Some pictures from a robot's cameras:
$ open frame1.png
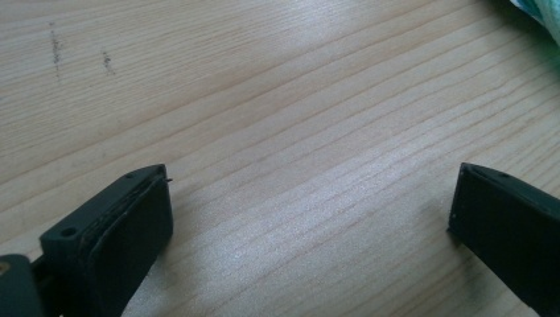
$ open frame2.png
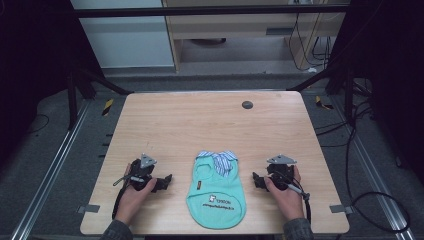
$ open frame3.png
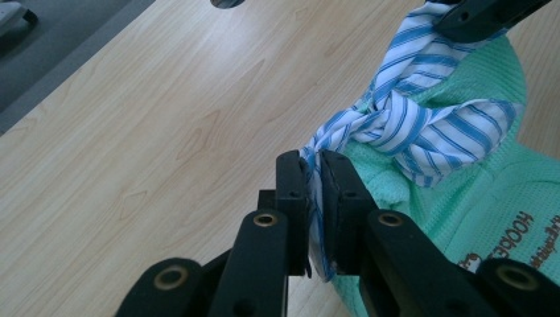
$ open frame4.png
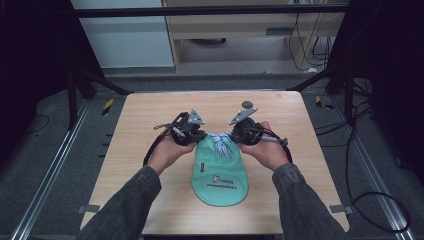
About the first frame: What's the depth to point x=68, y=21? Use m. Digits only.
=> 0.14
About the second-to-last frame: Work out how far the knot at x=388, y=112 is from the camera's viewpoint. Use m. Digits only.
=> 0.10
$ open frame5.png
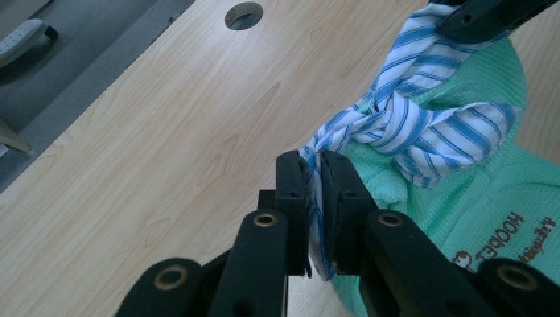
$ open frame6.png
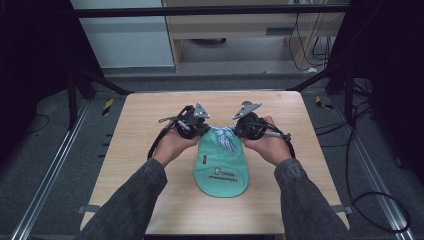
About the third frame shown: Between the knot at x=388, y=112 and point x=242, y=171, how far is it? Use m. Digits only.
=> 0.17
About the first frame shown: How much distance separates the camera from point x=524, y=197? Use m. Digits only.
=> 0.06
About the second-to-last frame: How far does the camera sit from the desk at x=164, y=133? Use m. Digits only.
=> 0.30
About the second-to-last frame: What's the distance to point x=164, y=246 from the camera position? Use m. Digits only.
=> 0.25
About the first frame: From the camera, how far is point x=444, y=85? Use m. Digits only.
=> 0.12
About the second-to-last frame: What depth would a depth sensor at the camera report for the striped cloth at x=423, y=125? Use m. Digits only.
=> 0.10
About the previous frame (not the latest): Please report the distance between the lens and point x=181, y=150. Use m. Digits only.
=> 0.28
